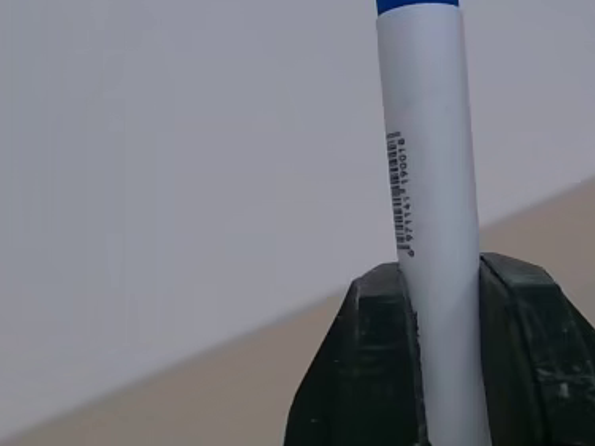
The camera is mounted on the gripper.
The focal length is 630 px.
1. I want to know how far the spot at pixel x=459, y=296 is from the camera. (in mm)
89 mm
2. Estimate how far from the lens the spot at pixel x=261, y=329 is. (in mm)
564 mm
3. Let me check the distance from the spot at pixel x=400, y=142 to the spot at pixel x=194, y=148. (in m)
0.478 m
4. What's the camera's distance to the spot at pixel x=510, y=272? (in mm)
84 mm
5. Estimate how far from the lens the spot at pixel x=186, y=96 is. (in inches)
21.4 in
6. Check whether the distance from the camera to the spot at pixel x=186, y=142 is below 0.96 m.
yes
